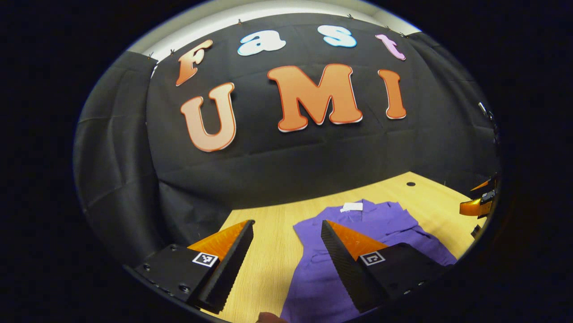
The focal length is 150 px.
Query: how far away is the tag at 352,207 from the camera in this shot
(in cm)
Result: Estimated at 58.5 cm.
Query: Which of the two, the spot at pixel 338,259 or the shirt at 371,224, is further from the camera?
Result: That would be the shirt at 371,224.
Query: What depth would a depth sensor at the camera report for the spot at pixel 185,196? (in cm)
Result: 70.8 cm or so.
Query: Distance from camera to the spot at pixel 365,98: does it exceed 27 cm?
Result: Yes.
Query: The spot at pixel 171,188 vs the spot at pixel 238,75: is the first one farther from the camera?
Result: Yes.
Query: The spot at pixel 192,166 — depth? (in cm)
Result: Maybe 65.7 cm.
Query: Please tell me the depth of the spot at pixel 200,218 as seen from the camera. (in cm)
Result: Around 72.0 cm.
